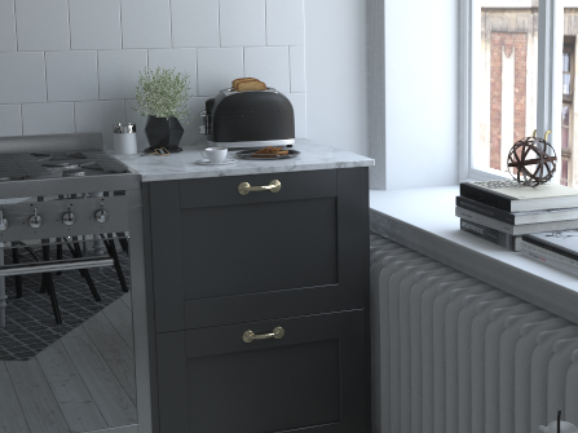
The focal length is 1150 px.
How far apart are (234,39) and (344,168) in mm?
742

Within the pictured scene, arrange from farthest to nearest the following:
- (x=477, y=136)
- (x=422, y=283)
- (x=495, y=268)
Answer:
(x=477, y=136)
(x=422, y=283)
(x=495, y=268)

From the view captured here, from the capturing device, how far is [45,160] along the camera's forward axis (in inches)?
151

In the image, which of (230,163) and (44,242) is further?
(230,163)

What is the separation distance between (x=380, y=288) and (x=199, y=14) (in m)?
1.14

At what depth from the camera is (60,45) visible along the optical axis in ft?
12.5

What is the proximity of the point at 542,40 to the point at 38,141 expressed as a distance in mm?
1671

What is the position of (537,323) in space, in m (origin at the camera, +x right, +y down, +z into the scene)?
(0.62, 0.27, 2.82)

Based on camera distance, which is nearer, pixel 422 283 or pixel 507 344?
pixel 507 344

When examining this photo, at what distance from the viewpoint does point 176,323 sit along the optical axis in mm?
3449

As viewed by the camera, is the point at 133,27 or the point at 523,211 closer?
the point at 523,211

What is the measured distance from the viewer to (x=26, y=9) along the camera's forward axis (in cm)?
376

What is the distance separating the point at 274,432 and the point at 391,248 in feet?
2.30

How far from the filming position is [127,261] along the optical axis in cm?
337

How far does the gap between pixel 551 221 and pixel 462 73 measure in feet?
3.88

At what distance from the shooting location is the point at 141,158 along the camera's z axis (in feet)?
12.1

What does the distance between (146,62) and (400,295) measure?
1.19 metres

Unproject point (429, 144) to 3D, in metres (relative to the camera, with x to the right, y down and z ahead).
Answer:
(0.52, -0.27, 4.21)

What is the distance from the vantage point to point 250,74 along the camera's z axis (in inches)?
159

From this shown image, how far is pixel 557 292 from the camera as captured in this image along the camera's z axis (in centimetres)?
280

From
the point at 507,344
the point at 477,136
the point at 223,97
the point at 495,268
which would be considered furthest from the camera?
the point at 477,136

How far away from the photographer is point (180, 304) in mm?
3442

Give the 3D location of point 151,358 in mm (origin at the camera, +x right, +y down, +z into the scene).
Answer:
(-402, 420, 3445)
